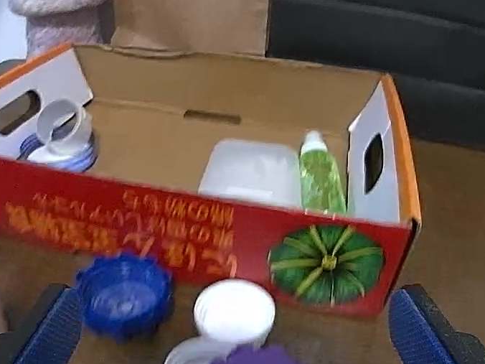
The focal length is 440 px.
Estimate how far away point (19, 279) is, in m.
0.240
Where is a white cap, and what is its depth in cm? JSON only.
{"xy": [233, 312], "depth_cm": 21.2}
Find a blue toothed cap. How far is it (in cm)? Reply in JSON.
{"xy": [125, 295], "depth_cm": 22.1}
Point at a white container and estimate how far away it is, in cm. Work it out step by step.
Location: (253, 173)
Opposite edges: (206, 167), (299, 177)
Size in pixels = sqrt((299 - 206)**2 + (177 - 167)**2) = 94 px
Real size ~ 6.1 cm
Distance from the camera = focal length * real size / size in pixels = 440 * 6.1 / 94 = 28.6 cm
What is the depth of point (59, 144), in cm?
33.6
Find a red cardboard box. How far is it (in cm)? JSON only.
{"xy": [171, 223], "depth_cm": 22.0}
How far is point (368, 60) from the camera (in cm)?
40.5
